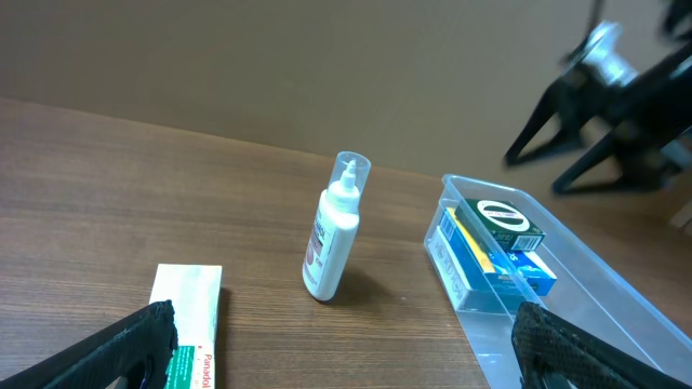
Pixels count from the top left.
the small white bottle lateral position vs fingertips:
Left 0.7 centimetres.
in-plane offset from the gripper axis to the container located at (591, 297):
Right 24.5 centimetres, then down 17.3 centimetres.
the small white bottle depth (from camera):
28.8 centimetres.
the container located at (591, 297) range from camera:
34.8 centimetres.
